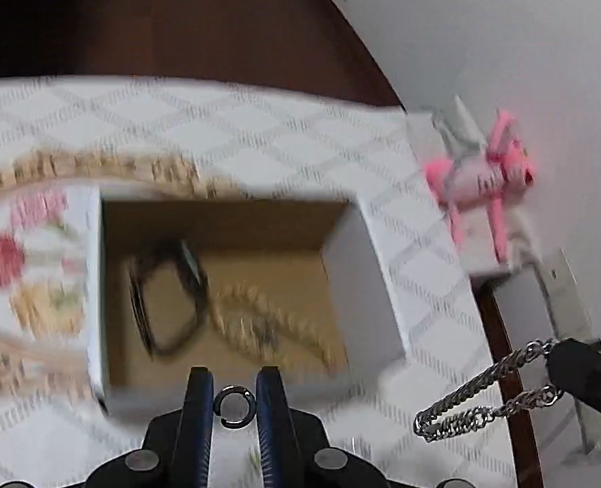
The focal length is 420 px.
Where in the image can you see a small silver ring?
(233, 407)

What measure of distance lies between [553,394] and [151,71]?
121.0cm

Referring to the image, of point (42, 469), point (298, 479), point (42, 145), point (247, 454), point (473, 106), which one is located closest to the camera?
point (298, 479)

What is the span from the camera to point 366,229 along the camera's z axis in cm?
28.7

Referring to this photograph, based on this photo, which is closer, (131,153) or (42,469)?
(42,469)

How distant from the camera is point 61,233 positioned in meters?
0.28

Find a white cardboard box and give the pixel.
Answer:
[371,277]

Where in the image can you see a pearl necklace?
[276, 325]

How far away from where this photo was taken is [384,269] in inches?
10.66

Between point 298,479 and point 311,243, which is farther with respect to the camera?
point 311,243

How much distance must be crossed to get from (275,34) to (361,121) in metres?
1.13

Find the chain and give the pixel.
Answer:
[481,415]

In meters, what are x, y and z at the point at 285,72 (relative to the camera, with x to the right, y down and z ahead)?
(-0.033, -0.558, 1.283)

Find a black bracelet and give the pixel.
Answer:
(166,304)

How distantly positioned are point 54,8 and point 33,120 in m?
1.24

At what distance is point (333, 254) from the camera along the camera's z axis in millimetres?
327

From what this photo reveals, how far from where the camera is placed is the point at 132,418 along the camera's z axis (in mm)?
231

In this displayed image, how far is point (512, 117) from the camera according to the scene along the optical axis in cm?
84.6

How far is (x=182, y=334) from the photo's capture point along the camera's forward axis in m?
0.27

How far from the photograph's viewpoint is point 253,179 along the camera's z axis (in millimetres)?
371

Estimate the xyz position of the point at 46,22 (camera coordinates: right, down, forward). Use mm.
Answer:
(-806, -769, 1069)

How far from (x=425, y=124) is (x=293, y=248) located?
74.7cm

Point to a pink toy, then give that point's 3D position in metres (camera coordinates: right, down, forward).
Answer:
(487, 181), at (0.404, -0.134, 0.828)
